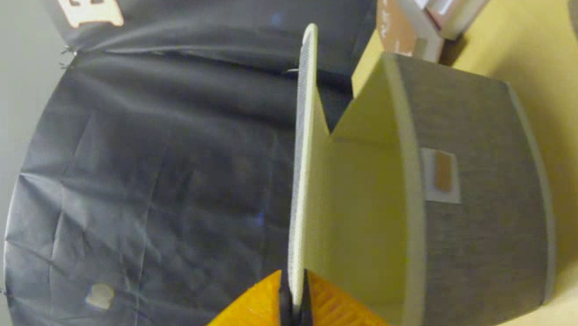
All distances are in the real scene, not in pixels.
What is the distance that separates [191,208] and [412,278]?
776 mm

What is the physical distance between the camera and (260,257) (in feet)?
2.567

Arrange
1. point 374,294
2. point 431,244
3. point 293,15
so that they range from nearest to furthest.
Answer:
point 431,244 < point 374,294 < point 293,15

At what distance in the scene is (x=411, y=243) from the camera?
158 mm

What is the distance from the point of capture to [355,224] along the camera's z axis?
0.347m

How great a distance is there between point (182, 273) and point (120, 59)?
101.6 centimetres

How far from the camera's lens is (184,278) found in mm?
734

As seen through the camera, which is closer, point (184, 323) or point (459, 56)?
point (459, 56)

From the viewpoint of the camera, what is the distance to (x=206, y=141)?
36.26 inches

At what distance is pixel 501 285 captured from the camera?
0.471 ft

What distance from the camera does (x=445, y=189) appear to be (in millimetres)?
167

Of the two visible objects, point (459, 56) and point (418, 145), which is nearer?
point (418, 145)

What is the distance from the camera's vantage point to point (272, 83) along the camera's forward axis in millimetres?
1003

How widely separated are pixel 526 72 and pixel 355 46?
794 millimetres

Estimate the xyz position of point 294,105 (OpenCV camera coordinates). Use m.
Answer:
(0.018, -0.229, 0.983)

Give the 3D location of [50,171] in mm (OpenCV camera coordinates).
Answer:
(-901, 38, 804)

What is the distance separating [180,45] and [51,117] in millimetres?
672

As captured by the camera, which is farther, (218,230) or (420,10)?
(218,230)

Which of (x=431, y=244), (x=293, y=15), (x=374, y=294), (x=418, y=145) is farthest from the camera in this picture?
(x=293, y=15)

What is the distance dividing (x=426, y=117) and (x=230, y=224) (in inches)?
28.60

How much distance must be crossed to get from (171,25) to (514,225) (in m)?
1.172

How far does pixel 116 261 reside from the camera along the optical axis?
0.722 metres

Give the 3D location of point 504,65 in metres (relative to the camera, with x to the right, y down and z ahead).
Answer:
(0.252, -0.131, 0.248)
